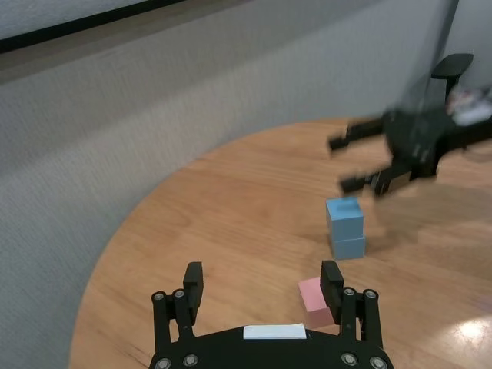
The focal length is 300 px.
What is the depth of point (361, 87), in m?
0.853
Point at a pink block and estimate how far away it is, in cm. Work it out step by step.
Pixel: (318, 314)
Endpoints: (309, 279), (321, 326)
Size in pixels = √((321 - 309)² + (326 - 279)²) = 49 px
Physical size ≈ 4.1 cm
Distance = focal length × physical size / size in pixels = 300 × 4.1 / 49 = 25.1 cm
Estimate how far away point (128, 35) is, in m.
0.388
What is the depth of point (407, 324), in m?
0.251
